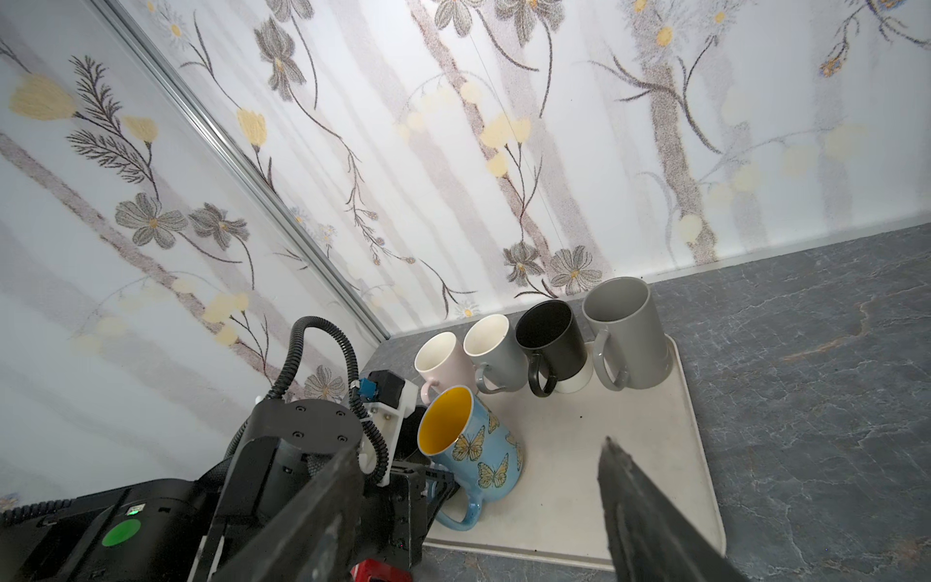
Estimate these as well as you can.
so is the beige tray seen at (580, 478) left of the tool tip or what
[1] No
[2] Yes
[1] No

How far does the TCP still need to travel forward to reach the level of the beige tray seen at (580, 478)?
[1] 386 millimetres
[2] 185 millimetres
[2] 185 millimetres

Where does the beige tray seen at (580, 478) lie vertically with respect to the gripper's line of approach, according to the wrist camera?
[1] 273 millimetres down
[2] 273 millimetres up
[1] 273 millimetres down

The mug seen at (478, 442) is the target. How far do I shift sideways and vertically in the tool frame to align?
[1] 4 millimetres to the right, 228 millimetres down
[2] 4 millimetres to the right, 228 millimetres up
[1] 4 millimetres to the right, 228 millimetres down

